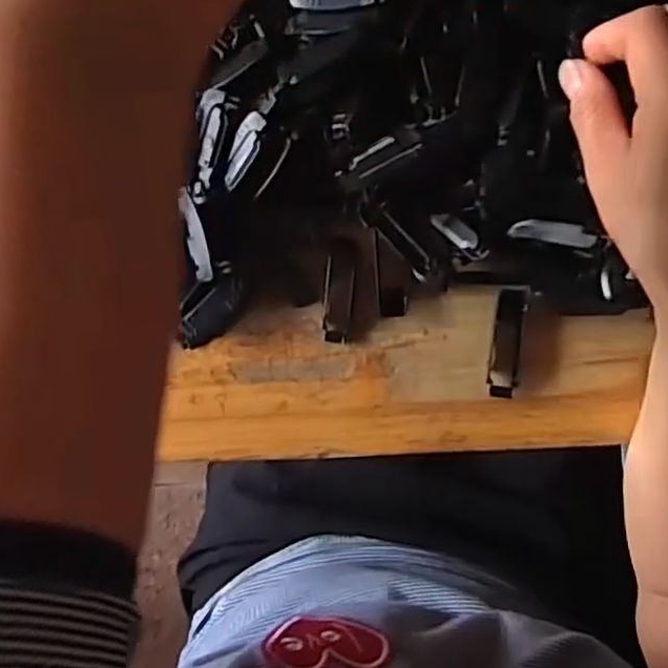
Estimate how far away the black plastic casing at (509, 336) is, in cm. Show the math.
Edges: (512, 288), (500, 397)
Actual size ~ 5.8 cm
Size in pixels = sqrt((512 - 500)**2 + (397 - 288)**2) = 110 px
Focal length ~ 690 px
Distance = focal length * actual size / size in pixels = 690 * 5.8 / 110 = 36.4 cm
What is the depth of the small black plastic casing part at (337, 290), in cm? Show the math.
Edges: (342, 238), (334, 343)
Actual size ~ 5.6 cm
Size in pixels = sqrt((342 - 334)**2 + (343 - 238)**2) = 105 px
Distance = focal length * actual size / size in pixels = 690 * 5.6 / 105 = 36.8 cm
